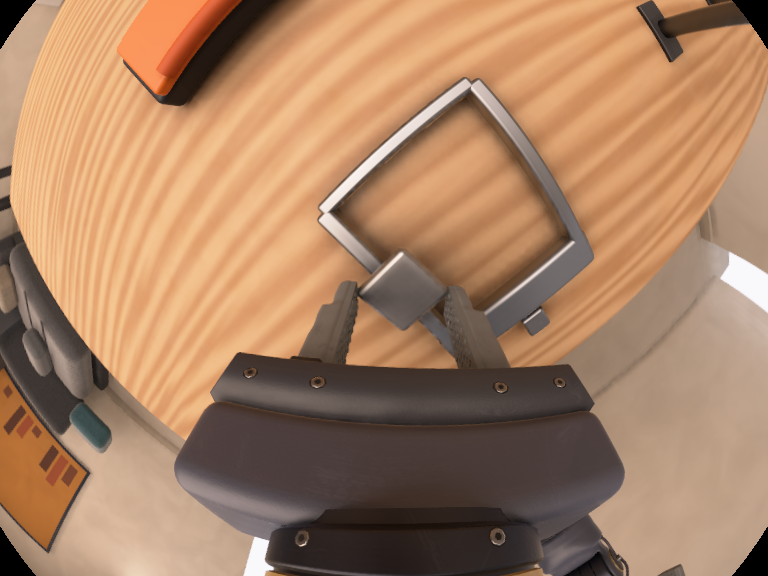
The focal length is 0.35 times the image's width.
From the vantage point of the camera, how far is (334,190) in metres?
0.149

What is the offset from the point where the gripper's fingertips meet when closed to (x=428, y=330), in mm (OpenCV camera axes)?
(21, 24, 24)

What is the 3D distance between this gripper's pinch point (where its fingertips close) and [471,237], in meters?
0.062

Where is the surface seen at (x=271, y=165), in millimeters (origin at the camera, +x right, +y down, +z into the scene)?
(-74, -81, 156)

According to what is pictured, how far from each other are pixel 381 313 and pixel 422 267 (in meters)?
0.037

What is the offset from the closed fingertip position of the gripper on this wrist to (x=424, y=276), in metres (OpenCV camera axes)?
(0.011, -0.012, -0.015)

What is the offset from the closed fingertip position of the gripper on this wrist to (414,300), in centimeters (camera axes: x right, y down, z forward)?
(0.7, 0.1, -0.9)

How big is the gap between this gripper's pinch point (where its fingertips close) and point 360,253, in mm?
37

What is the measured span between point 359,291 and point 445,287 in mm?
49

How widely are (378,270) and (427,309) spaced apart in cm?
3.7

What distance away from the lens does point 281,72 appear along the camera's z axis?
128mm

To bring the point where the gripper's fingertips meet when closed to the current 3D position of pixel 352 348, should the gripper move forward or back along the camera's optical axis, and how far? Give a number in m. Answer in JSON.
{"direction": "forward", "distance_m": 0.053}

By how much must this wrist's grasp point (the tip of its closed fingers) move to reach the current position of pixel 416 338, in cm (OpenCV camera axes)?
(1.5, 3.3, 4.6)

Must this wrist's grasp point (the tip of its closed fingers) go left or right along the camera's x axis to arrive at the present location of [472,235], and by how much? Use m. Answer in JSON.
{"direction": "right", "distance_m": 0.048}

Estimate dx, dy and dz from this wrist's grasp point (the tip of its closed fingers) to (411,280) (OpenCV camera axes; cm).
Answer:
(0.4, -1.0, -1.4)

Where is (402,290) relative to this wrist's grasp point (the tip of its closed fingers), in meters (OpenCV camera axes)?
(0.000, -0.005, -0.011)

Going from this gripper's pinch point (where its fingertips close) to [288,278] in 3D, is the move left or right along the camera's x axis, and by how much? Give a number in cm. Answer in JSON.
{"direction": "left", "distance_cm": 8.1}

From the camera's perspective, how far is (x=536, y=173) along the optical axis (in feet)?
0.449

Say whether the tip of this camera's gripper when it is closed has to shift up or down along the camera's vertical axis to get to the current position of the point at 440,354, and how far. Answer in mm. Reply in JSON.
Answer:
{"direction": "down", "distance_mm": 49}

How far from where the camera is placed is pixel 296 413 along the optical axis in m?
0.060
